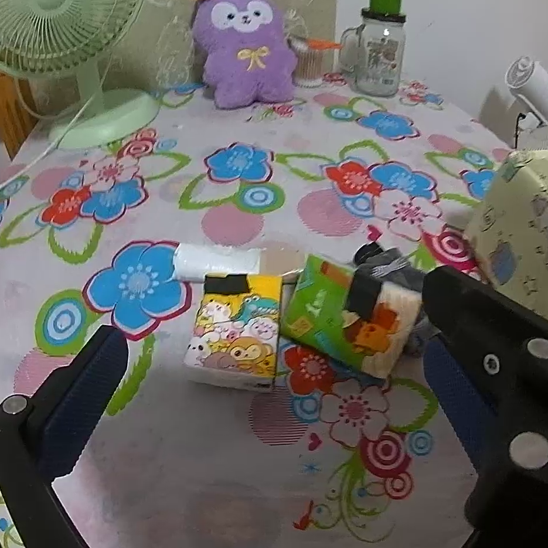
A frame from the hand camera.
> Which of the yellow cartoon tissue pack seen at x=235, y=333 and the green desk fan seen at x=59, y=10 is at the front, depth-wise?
yellow cartoon tissue pack
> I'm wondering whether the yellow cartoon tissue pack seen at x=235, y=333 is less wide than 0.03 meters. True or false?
False
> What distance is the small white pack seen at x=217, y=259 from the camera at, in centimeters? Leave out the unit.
25.6
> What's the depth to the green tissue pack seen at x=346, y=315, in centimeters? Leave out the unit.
19.5
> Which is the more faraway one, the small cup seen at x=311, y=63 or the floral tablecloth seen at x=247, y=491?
small cup
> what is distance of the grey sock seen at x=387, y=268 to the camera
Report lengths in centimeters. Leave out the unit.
22.1
